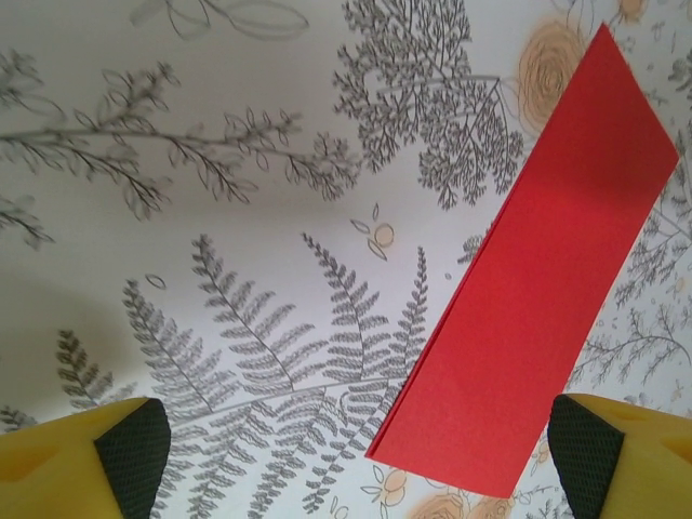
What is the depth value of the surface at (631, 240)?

21 cm

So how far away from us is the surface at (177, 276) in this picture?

11 cm

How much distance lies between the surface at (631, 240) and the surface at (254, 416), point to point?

20 cm

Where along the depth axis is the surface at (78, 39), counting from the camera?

9 cm

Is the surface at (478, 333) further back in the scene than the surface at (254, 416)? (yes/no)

yes

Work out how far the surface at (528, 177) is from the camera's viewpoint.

16 cm

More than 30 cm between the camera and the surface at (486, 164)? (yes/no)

no

